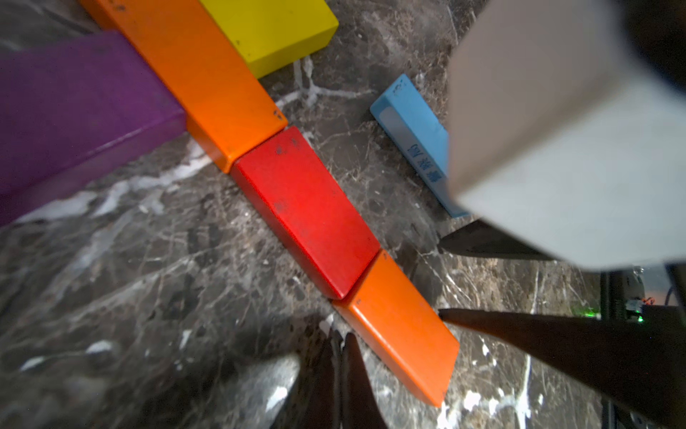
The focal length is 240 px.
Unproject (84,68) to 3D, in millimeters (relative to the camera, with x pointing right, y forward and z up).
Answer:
(-70, 66, 36)

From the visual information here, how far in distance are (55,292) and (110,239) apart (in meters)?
0.016

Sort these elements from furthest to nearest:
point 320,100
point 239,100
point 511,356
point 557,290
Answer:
point 557,290 > point 511,356 > point 320,100 > point 239,100

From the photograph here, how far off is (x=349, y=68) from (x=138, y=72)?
0.104 metres

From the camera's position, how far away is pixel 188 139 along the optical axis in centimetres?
8.9

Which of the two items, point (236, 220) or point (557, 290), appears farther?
point (557, 290)

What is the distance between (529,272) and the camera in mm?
196

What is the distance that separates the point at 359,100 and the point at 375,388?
0.137 meters

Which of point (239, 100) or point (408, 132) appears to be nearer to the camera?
point (239, 100)

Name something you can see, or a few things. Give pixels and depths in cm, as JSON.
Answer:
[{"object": "short orange block", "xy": [397, 326], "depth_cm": 10.0}, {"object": "yellow block", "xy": [267, 26], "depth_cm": 10.0}, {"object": "purple block", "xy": [74, 111], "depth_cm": 6.3}, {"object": "red block", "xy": [304, 207], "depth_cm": 9.1}, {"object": "long orange block", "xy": [192, 71], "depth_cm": 8.1}]

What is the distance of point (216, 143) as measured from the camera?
8.0 centimetres

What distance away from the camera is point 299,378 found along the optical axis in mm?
90

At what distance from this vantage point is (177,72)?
78mm

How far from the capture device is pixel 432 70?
0.622 feet

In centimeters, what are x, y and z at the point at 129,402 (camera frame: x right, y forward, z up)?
(-5.7, 6.6, -5.0)

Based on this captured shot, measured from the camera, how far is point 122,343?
6.8cm

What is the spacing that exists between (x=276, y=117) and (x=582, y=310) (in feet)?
1.049

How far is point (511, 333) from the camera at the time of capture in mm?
85
